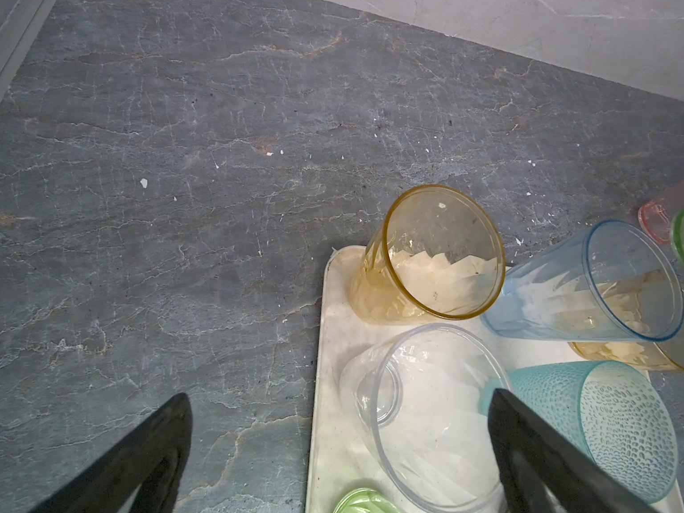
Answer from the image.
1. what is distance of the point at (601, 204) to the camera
44 cm
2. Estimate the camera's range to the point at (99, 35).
34 cm
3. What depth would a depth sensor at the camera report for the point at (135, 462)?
7 cm
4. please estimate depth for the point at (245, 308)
29 cm
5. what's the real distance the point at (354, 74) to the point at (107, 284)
37 cm
